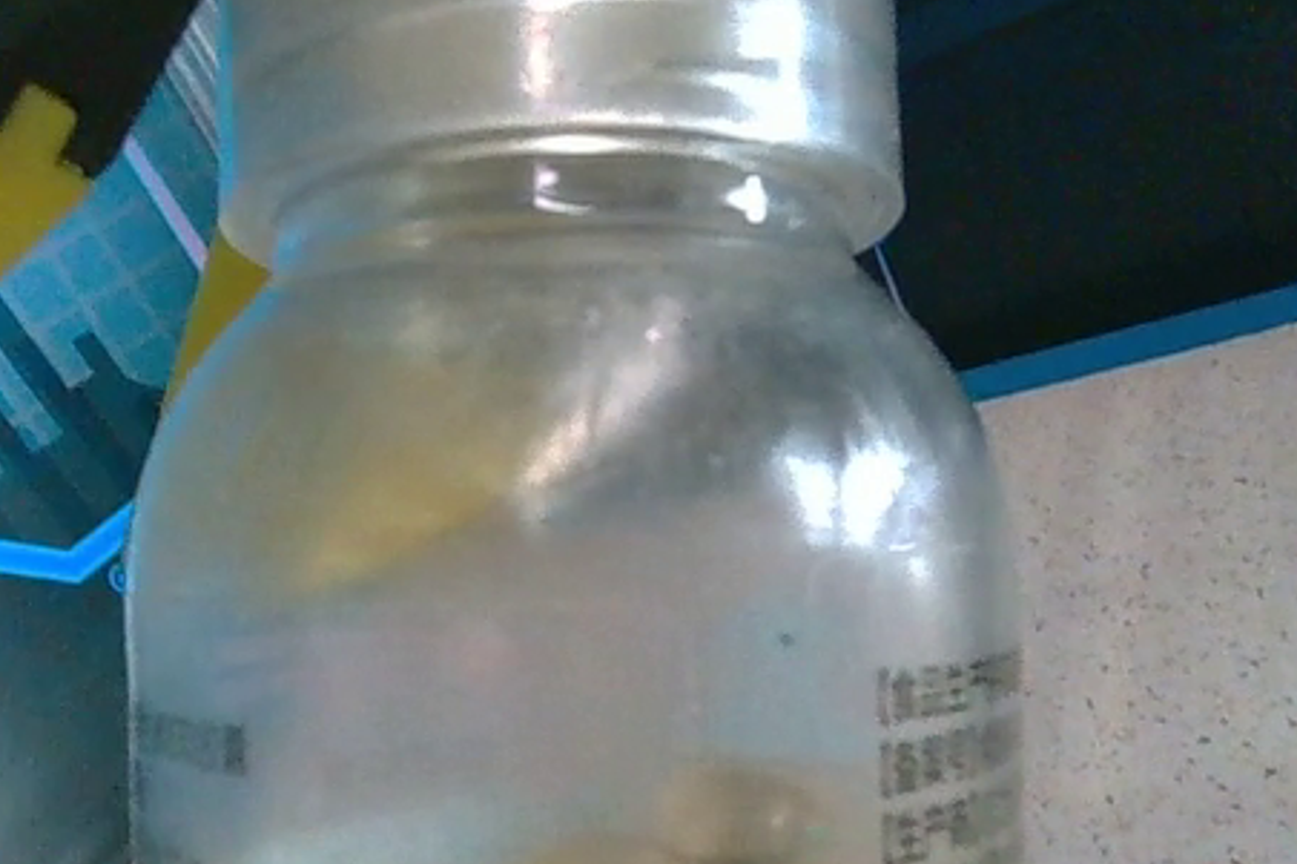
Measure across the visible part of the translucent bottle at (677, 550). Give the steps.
Real span: about 5.0 cm
Opposite edges: (129, 555), (1007, 548)
Span in the image = sqrt((1007 - 129)^2 + (555 - 548)^2) = 878 px
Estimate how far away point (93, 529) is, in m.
0.64
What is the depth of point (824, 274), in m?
0.06
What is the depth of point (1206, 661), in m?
0.36
